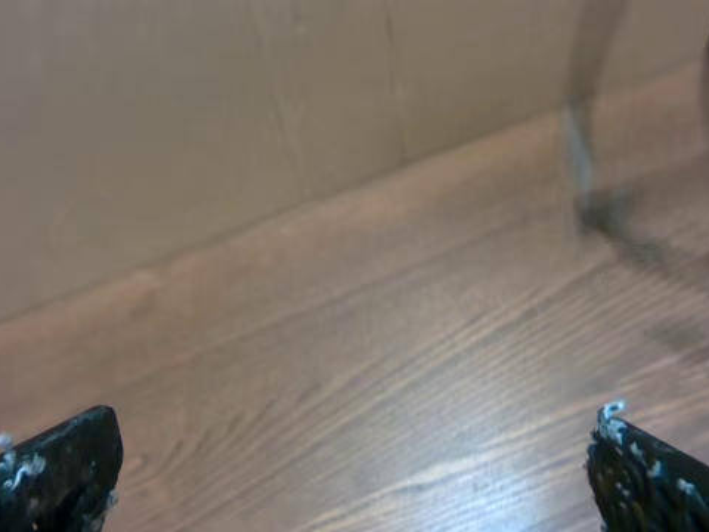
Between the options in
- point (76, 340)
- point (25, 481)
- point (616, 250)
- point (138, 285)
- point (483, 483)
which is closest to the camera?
point (25, 481)

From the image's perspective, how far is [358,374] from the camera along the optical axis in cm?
48.6

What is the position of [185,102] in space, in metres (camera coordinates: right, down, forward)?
(-0.178, -0.172, 0.507)

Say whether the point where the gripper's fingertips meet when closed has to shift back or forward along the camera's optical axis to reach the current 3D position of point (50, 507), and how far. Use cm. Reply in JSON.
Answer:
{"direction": "back", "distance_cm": 1.8}

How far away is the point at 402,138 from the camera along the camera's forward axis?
2.092 feet

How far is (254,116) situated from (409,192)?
22.0 cm

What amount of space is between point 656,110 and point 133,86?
663 millimetres

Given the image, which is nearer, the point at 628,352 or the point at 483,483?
the point at 483,483

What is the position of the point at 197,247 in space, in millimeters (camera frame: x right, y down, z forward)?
(-208, -24, 640)

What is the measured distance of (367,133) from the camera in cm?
61.3

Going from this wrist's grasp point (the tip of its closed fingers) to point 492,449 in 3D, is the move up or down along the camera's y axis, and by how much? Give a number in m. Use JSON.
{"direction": "down", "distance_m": 0.127}

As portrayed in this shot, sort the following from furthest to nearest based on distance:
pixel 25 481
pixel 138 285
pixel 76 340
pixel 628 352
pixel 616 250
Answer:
pixel 138 285 → pixel 76 340 → pixel 616 250 → pixel 628 352 → pixel 25 481

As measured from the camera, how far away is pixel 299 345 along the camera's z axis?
20.45 inches

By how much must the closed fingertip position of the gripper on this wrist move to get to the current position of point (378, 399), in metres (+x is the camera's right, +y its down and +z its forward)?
(0.023, 0.096, 0.370)

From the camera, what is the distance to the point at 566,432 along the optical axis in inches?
16.35

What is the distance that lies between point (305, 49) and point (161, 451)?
1.431 feet

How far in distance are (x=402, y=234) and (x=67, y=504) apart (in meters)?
0.527

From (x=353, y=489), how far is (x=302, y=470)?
51 mm

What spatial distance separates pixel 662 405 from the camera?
0.415 m

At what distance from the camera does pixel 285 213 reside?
2.133ft

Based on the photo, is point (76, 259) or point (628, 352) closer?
point (628, 352)

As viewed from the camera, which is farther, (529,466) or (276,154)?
(276,154)

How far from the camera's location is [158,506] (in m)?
0.438

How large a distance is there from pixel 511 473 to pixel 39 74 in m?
0.554

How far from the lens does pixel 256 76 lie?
51.4 cm

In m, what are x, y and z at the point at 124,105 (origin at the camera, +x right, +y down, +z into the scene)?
(-0.233, -0.163, 0.489)

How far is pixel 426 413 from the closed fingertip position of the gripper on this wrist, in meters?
0.374
